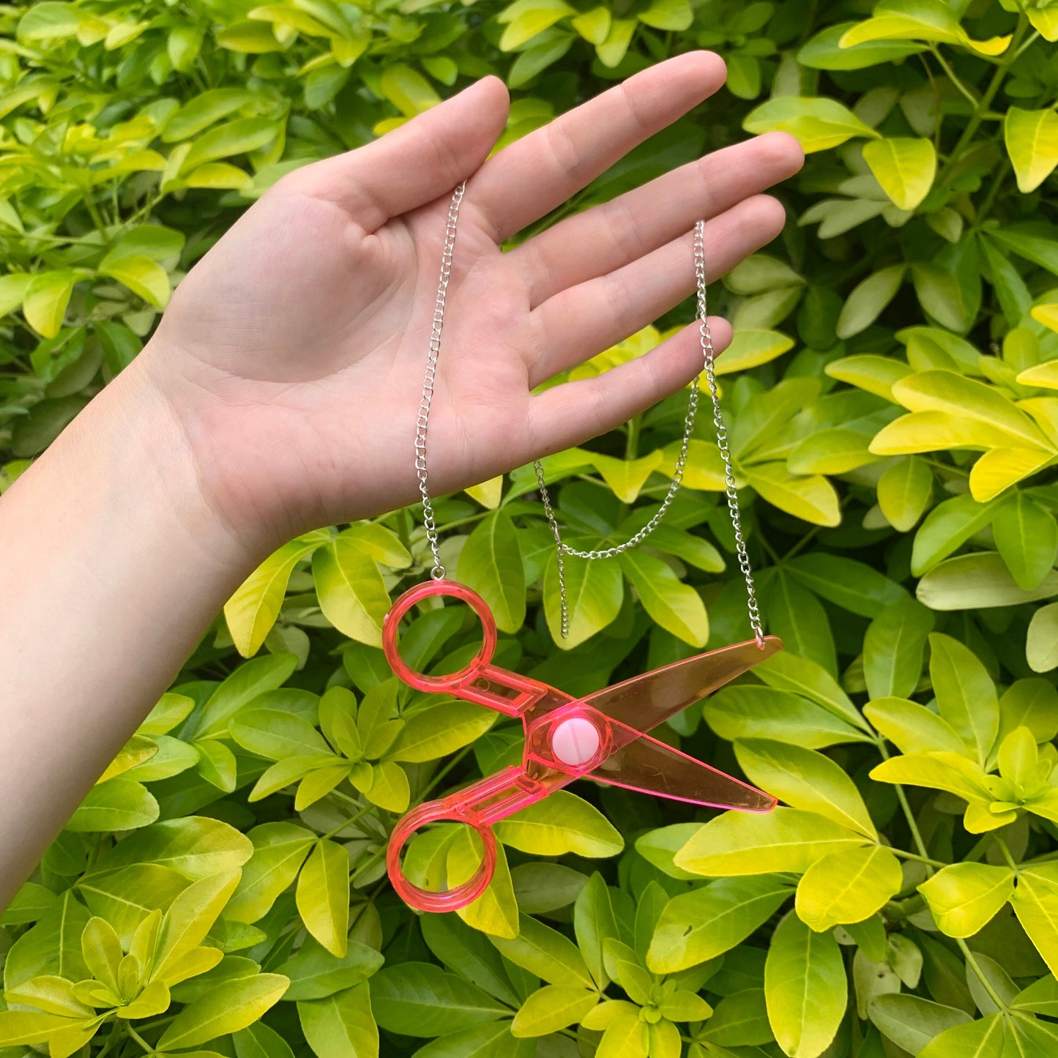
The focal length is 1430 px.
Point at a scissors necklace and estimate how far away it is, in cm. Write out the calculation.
Position in the image: (551, 710)
Edge pixels: (472, 900), (699, 223)
Size in the image = sqrt((699 - 472)^2 + (900 - 223)^2) = 714 px
Actual size: about 18.5 cm
Depth = focal length * actual size / size in the image = 1430 * 18.5 / 714 = 37.1 cm
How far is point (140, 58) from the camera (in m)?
0.54
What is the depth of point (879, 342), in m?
0.48
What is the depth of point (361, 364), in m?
0.40
